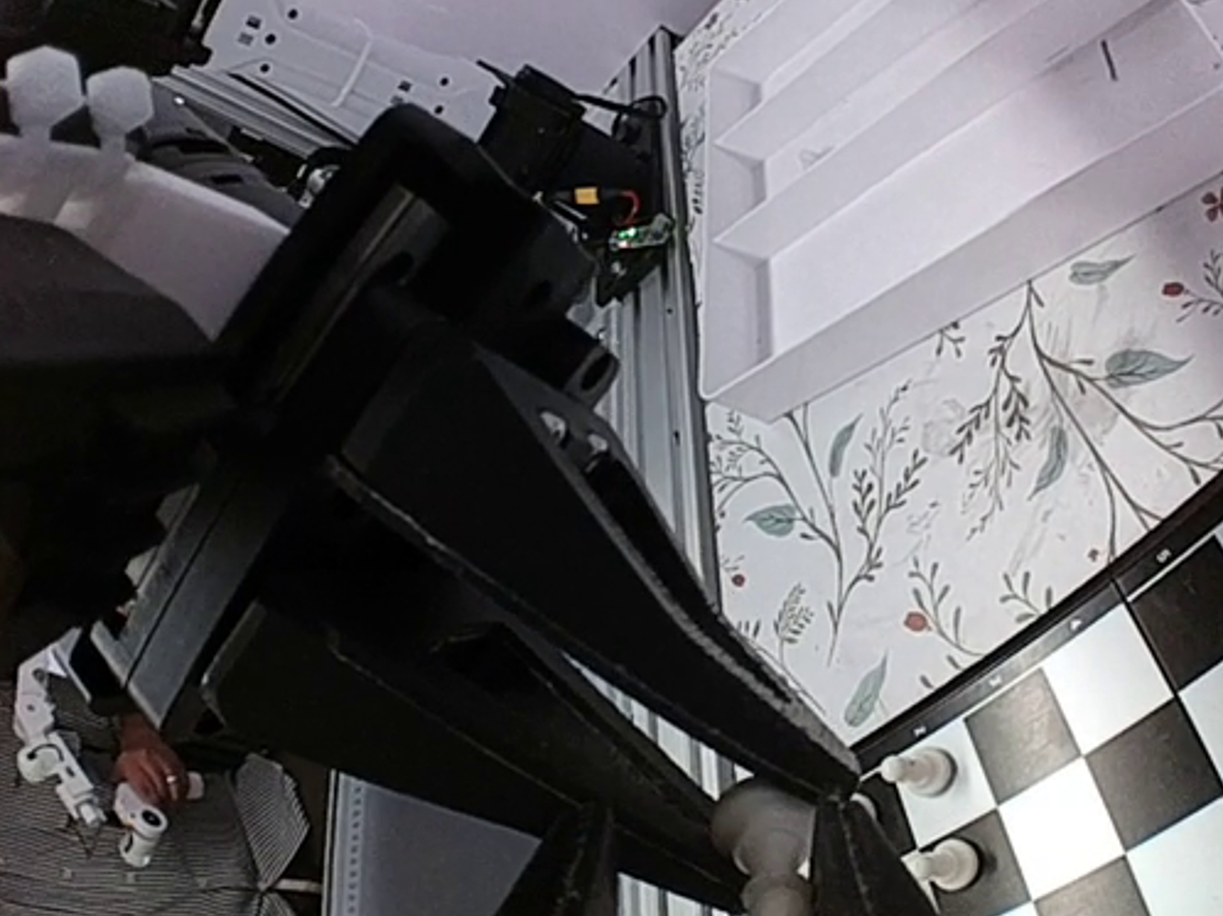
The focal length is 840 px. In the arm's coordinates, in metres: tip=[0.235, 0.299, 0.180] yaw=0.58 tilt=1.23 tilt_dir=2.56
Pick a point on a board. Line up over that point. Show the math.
Board: pixel (1216, 794)
Going straight down, the gripper lands at: (746, 840)
Offset right in the image ≈ 0.018 m
Offset up in the image ≈ 0.005 m
Image right, in the arm's axes = (cos(yaw), sin(yaw)) = (cos(0.58), sin(0.58)) = (0.836, 0.548)
Image up, in the arm's axes = (-sin(yaw), cos(yaw)) = (-0.548, 0.836)
Move = offset right · image right + offset up · image up = 0.018 · (0.836, 0.548) + 0.005 · (-0.548, 0.836) = (0.012, 0.014) m
Goal = tip + move = (0.235, 0.299) + (0.012, 0.014) = (0.247, 0.313) m
Length of the move = √(0.012² + 0.014²) = 0.018 m
Lined up to begin with (within 0.02 m)? 0.018 < 0.02, so yes
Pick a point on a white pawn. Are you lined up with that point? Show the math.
White pawn: pixel (927, 769)
Going straight down, the gripper lands at: (746, 840)
Offset right in the image ≈ -0.068 m, ignoring height (the point only appears right of the landing spot because of the viewpoint)
Offset up in the image ≈ 0.033 m
Image right, in the arm's axes = (cos(yaw), sin(yaw)) = (cos(0.58), sin(0.58)) = (0.836, 0.548)
Image up, in the arm's axes = (-sin(yaw), cos(yaw)) = (-0.548, 0.836)
Move = offset right · image right + offset up · image up = -0.068 · (0.836, 0.548) + 0.033 · (-0.548, 0.836) = (-0.075, -0.010) m
Goal = tip + move = (0.235, 0.299) + (-0.075, -0.010) = (0.160, 0.289) m
Length of the move = √((-0.075)² + (-0.010)²) = 0.076 m
Lined up (within 0.02 m)? 0.076 ≥ 0.02, so no
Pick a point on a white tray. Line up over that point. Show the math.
White tray: pixel (993, 82)
Going straight down, the gripper lands at: (746, 840)
Offset right in the image ≈ 0.021 m
Offset up in the image ≈ 0.302 m
Image right, in the arm's axes = (cos(yaw), sin(yaw)) = (cos(0.58), sin(0.58)) = (0.836, 0.548)
Image up, in the arm's axes = (-sin(yaw), cos(yaw)) = (-0.548, 0.836)
Move = offset right · image right + offset up · image up = 0.021 · (0.836, 0.548) + 0.302 · (-0.548, 0.836) = (-0.148, 0.264) m
Goal = tip + move = (0.235, 0.299) + (-0.148, 0.264) = (0.087, 0.563) m
Length of the move = √((-0.148)² + 0.264²) = 0.303 m
Lined up to begin with (within 0.02 m)? 0.303 ≥ 0.02, so no
